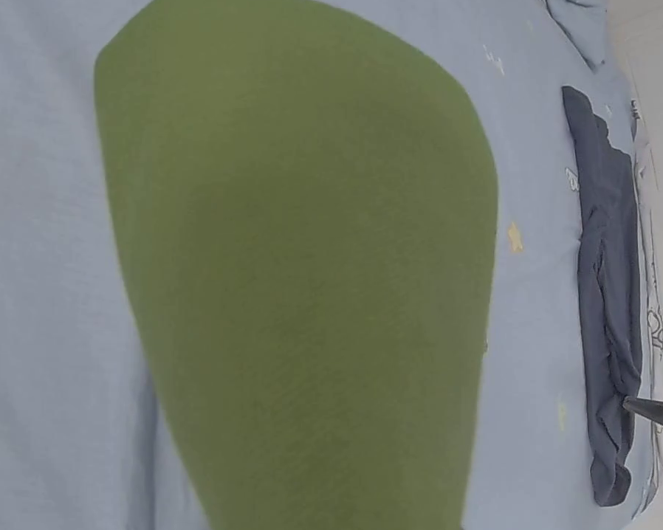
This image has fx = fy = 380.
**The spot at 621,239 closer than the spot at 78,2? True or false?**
false

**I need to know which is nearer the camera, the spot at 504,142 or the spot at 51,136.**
spot at 51,136

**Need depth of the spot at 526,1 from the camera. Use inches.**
22.0

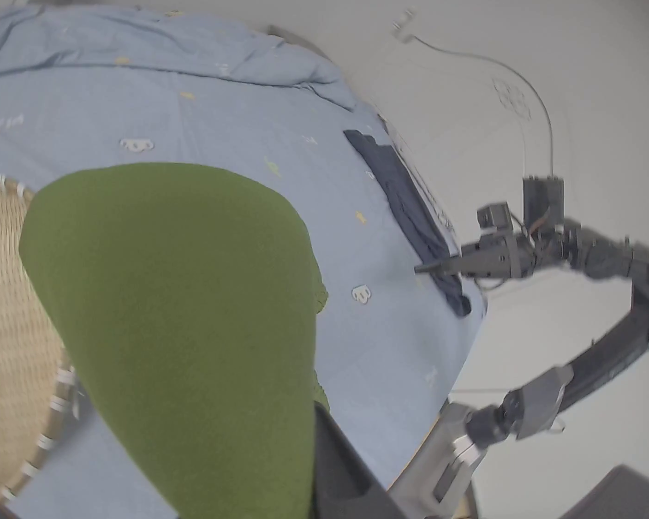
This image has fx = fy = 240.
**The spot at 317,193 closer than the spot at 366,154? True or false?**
true

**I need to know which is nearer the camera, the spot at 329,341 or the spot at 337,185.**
spot at 329,341

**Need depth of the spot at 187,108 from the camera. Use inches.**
14.5

